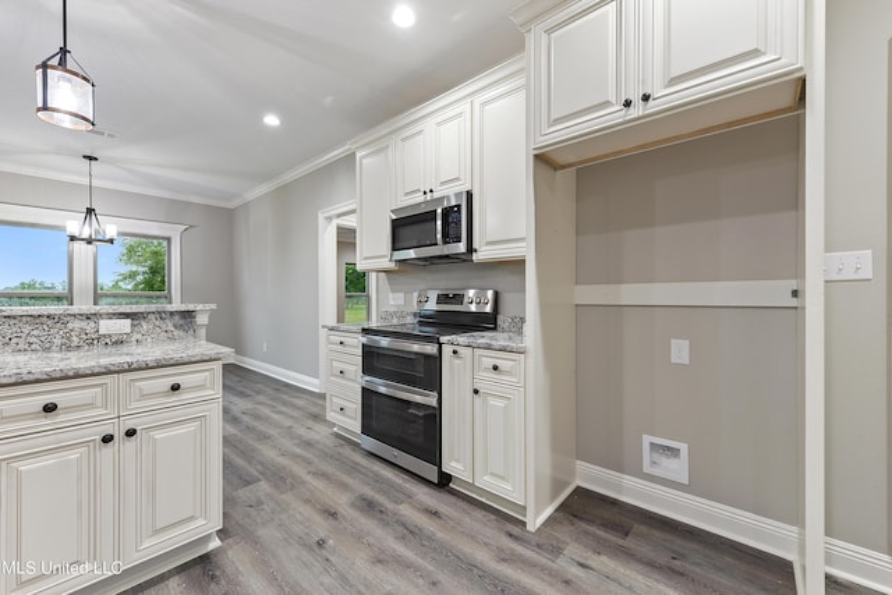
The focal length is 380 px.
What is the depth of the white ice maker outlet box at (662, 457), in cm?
204.5
